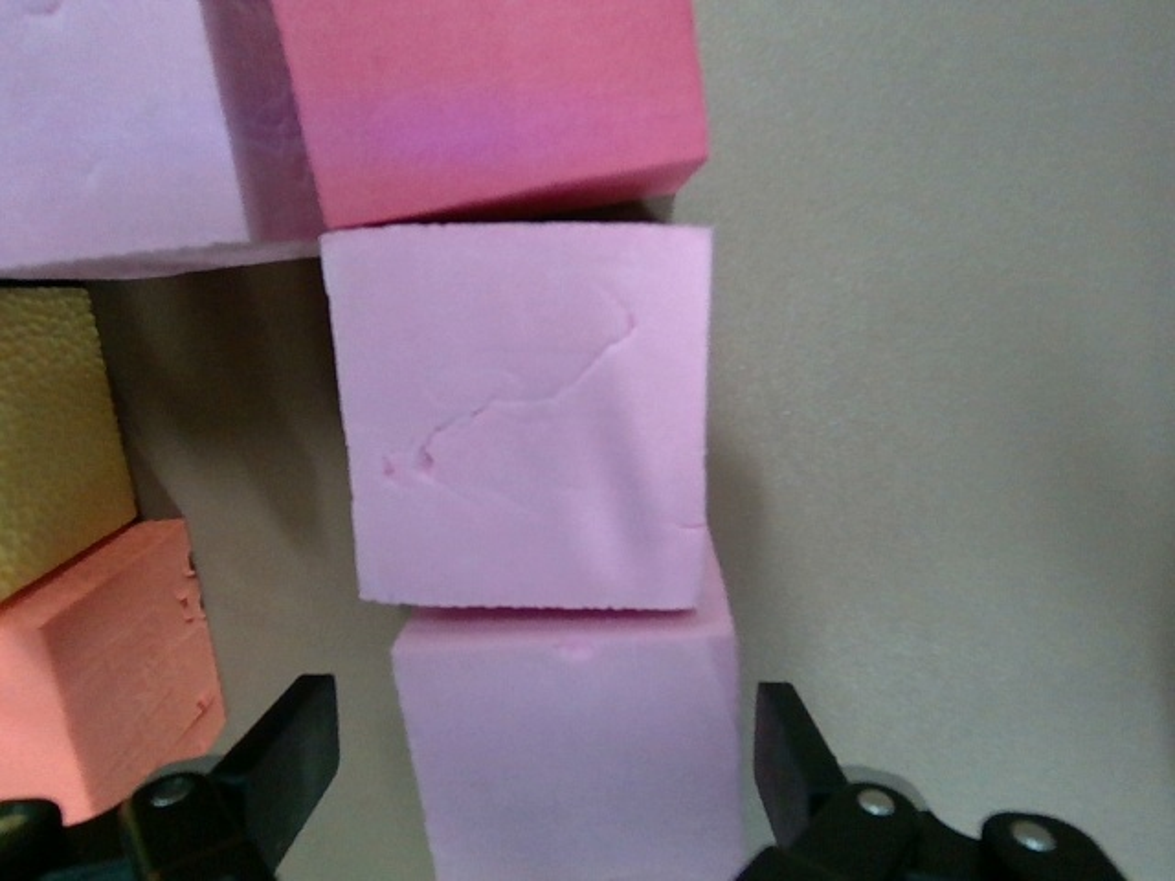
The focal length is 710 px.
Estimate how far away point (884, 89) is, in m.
0.150
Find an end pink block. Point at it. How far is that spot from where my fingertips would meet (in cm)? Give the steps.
Where the fingertips would meet: at (548, 717), depth ≈ 16.4 cm
End pink block: at (573, 735), depth ≈ 12.5 cm
Ahead = object depth - fingertip depth = 12.5 - 16.4 = -3.9 cm
Right of the fingertips ≈ 0.7 cm
Down from the fingertips ≈ -1.2 cm
Distance = √(ahead² + right² + down²) = √((-3.9)² + 0.7² + (-1.2)²) = 4.1 cm
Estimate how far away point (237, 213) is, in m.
0.106
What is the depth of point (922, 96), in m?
0.150
